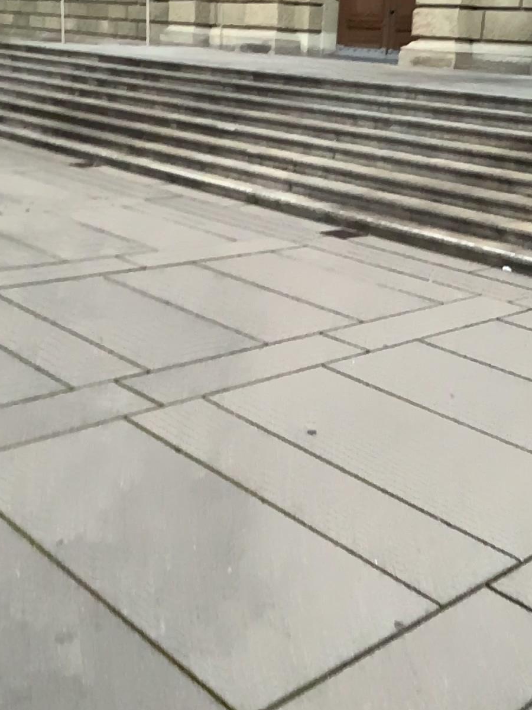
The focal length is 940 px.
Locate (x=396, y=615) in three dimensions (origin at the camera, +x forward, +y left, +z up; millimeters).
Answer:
(2752, -374, -740)

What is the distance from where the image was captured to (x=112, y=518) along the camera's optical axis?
3193mm

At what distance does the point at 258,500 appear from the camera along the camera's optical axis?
11.0 ft

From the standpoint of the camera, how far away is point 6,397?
414 centimetres

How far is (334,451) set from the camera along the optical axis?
3.79 metres

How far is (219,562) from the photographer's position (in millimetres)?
2969

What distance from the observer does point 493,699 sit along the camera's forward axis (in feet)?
7.95

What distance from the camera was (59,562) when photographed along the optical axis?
9.60 feet

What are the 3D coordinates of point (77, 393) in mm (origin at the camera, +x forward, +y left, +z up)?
(4228, 829, -167)

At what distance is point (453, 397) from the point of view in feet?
14.5

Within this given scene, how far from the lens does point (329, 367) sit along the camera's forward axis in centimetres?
477
